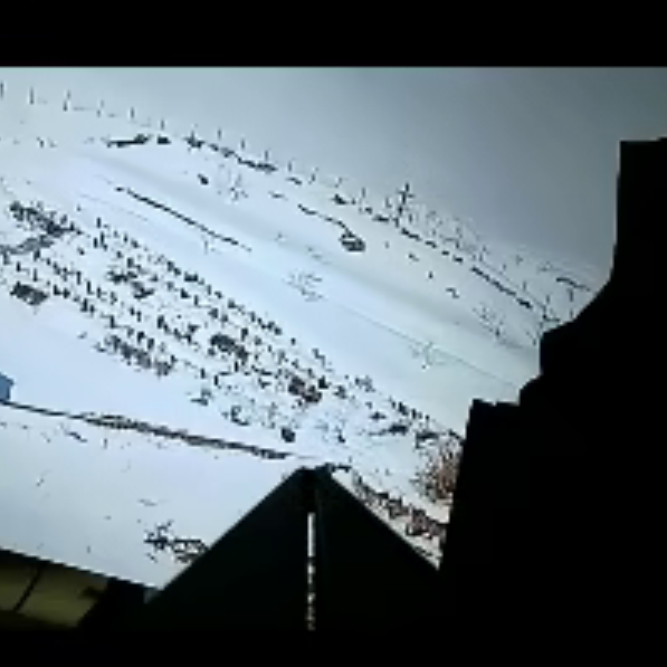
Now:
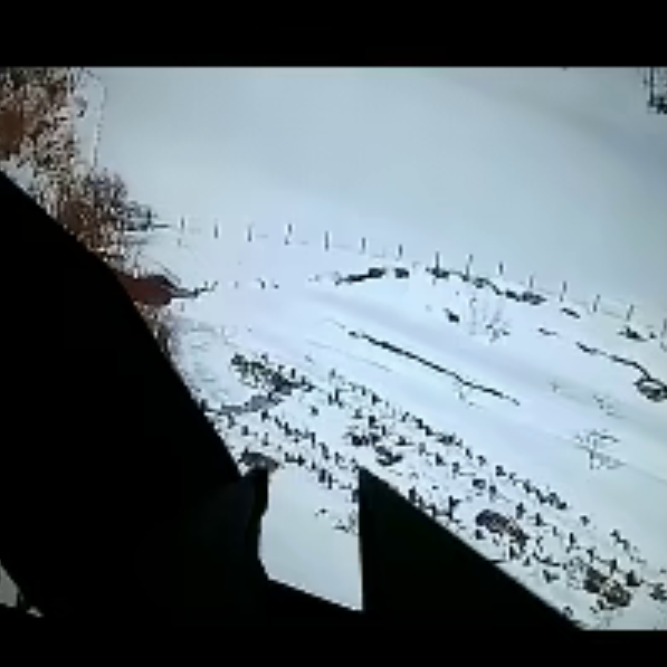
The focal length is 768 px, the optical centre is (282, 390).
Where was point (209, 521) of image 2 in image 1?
on the gripper
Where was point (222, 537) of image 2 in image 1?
on the gripper
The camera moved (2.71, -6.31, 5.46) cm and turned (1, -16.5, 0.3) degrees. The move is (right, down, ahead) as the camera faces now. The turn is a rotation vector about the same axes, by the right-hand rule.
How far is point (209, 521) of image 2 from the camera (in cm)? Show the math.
Same point in image 1: it moves with the camera, so can't triangulate
Depth ≈ 16.4 cm
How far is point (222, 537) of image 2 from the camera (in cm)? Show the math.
Same point in image 1: it moves with the camera, so can't triangulate
Depth ≈ 15.6 cm
